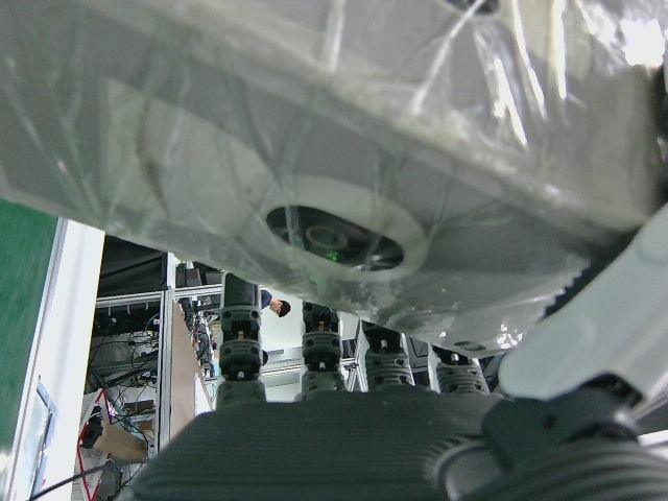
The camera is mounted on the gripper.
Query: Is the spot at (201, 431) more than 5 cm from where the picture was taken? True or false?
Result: True
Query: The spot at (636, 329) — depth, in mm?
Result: 93 mm
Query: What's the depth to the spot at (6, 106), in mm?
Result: 119 mm
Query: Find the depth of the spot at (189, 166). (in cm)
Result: 12.9 cm
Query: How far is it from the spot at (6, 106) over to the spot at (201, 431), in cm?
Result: 9.3 cm
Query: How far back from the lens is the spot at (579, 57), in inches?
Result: 4.8 in
